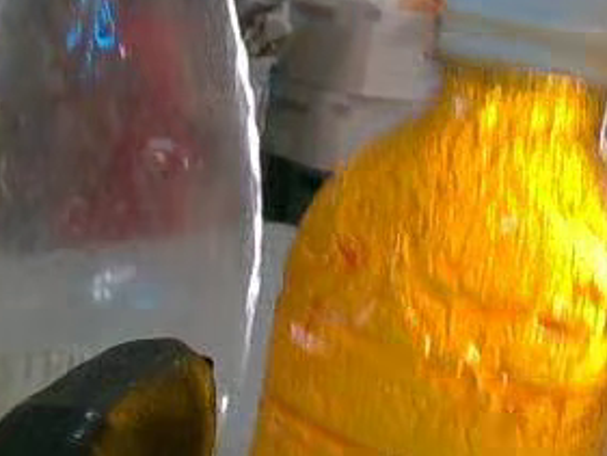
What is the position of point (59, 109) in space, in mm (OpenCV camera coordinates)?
(-42, -20, 163)

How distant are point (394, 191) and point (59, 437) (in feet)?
0.188

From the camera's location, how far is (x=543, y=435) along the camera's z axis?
0.108 m

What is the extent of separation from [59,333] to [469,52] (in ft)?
0.308

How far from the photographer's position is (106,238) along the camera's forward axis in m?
0.163

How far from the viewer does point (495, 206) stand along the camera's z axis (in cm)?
10.9

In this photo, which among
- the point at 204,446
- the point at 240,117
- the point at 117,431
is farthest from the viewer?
the point at 240,117

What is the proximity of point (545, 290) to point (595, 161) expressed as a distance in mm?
19

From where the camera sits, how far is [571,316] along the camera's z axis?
0.107m

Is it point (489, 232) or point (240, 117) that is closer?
point (489, 232)

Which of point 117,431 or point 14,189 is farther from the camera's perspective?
point 14,189

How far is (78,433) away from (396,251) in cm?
5.1

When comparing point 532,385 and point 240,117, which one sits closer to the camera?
point 532,385

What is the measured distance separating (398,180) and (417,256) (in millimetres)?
11

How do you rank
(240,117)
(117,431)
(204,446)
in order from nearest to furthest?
(117,431) < (204,446) < (240,117)

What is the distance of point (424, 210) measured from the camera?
11.1 centimetres

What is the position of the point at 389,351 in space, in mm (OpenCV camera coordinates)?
(11, 16, 110)

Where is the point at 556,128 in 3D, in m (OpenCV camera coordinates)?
(0.032, -0.013, 0.110)

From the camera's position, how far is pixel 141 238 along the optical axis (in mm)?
162

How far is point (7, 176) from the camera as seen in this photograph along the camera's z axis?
0.167 meters

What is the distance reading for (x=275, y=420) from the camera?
0.121 metres

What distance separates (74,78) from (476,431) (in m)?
0.096

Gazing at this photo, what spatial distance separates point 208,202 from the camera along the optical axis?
6.37 inches
